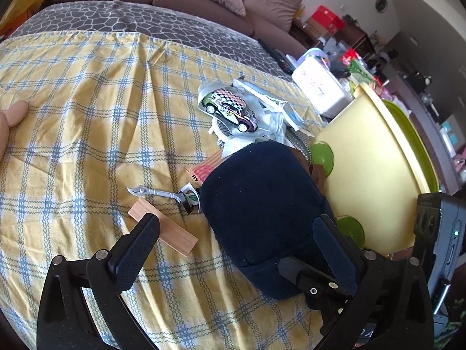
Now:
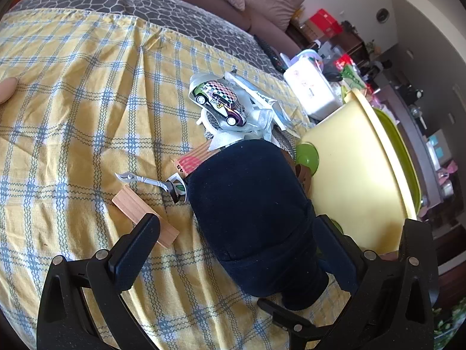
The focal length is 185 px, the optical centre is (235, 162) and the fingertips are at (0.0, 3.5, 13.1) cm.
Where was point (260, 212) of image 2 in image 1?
[276, 214]
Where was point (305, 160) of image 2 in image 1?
[320, 160]
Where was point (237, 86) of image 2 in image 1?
[246, 91]
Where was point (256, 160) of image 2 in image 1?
[267, 162]
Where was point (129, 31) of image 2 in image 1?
[134, 47]
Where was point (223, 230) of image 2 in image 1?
[241, 235]
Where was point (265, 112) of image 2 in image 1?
[275, 115]
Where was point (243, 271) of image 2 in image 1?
[262, 275]
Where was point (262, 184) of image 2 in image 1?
[277, 186]
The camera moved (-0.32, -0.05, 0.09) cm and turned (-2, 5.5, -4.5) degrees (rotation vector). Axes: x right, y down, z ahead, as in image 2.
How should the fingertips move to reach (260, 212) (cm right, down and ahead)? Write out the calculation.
Same point in image 1: (276, 214)
Lens distortion: small
With the camera's turn undone = (276, 214) rotated by (2, -5.5, 4.5) degrees = (254, 209)
Disparity in x = 254 - 260 = -6 px, too small to triangulate
Estimated depth ~ 14.7 cm
Right of the camera = (x - centre x) * depth / focal length = (260 - 235) * 14.7 / 185 = 2.0 cm
Down from the camera = (y - centre y) * depth / focal length = (212 - 162) * 14.7 / 185 = 4.0 cm
From the fingertips = (right, down, depth) - fingertips = (2.0, 4.0, 14.7) - (0.0, 3.5, 13.1) = (2.0, 0.5, 1.6) cm
Is that point where the fingertips would close? maybe
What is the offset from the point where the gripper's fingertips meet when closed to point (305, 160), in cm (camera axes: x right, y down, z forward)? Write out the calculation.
Same point in image 1: (320, 160)
Lens distortion: small
With the camera's turn undone = (320, 160) rotated by (2, -5.5, 4.5) degrees = (300, 159)
Disparity in x = 300 - 305 = -5 px, too small to triangulate
Estimated depth ~ 25.4 cm
Right of the camera ~ 10.1 cm
Down from the camera ~ -0.3 cm
From the fingertips = (right, down, depth) - fingertips = (10.1, -0.3, 25.4) - (0.0, 3.5, 13.1) = (10.1, -3.8, 12.3) cm
Is that point where the fingertips would close? no
